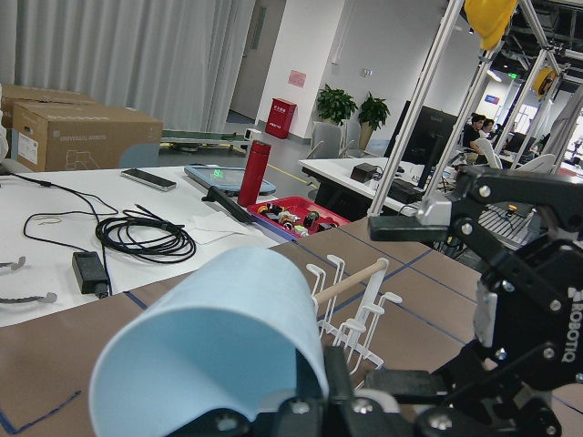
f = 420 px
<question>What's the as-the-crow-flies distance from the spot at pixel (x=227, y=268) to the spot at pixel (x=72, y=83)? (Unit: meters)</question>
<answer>About 3.813 meters.</answer>
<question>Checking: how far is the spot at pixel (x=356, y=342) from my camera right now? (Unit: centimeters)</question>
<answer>About 71.4 centimeters.</answer>
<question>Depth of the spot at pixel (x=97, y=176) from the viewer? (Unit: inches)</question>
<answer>About 51.0 inches.</answer>
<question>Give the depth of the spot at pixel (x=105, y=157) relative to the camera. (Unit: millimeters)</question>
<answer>About 2909 millimeters.</answer>
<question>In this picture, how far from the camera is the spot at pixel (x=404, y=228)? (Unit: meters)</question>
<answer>About 0.204 meters.</answer>
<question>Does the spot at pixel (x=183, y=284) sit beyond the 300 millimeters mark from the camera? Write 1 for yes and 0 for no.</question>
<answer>0</answer>
